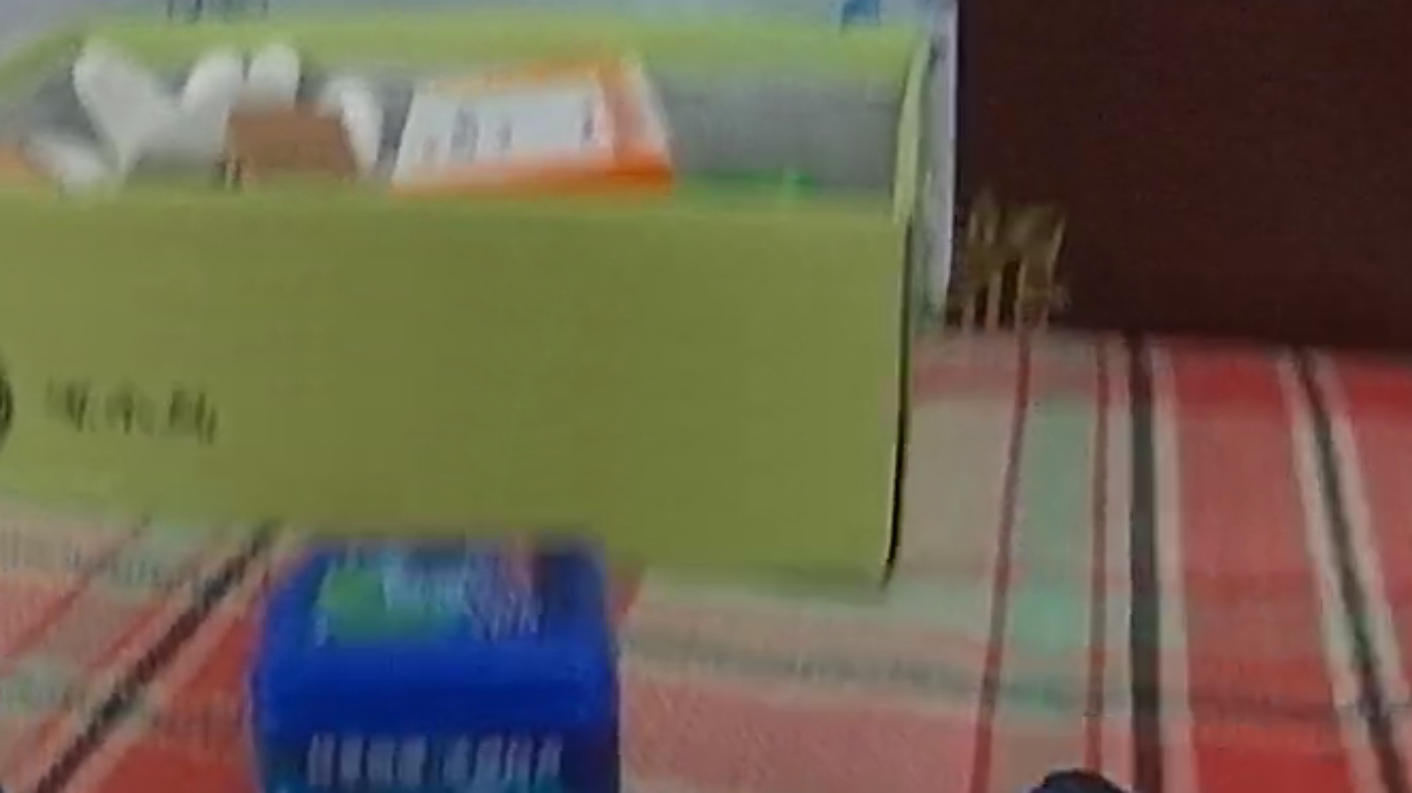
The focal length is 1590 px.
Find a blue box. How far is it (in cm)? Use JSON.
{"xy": [439, 689], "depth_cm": 22.3}
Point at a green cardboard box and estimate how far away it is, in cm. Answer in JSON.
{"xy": [675, 373], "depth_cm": 32.8}
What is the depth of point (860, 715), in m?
0.305
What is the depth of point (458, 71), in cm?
47.5
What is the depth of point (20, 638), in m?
0.338
